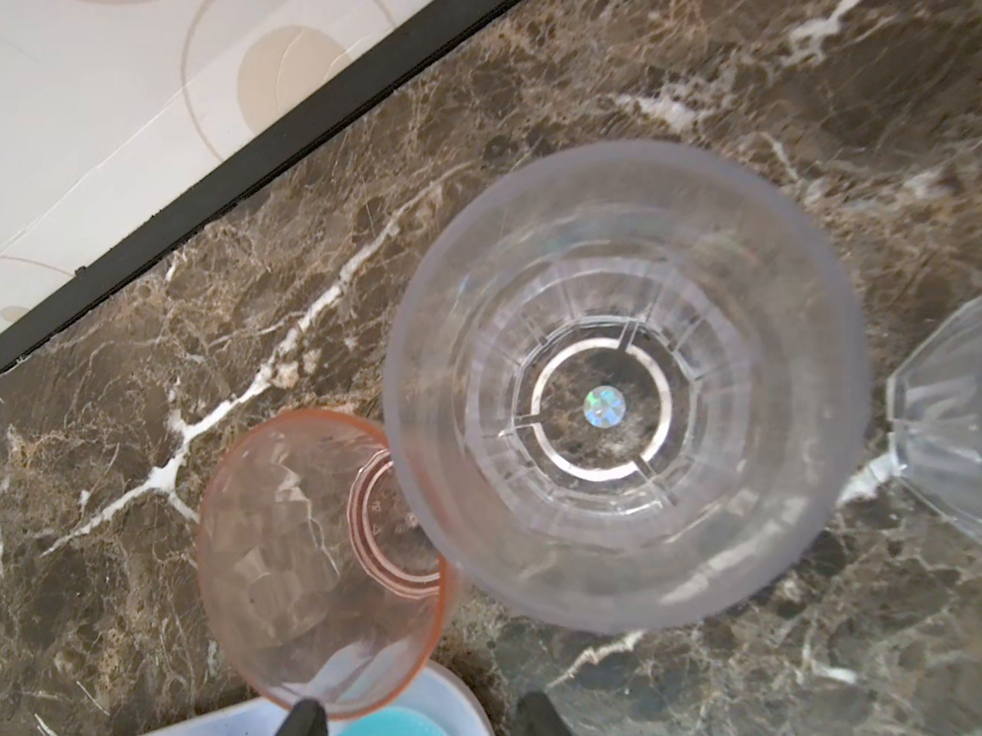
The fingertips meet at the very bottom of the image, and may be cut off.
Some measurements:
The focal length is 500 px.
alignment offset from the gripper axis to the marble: right: 13.9 centimetres, then down: 5.1 centimetres
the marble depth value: 14.8 centimetres
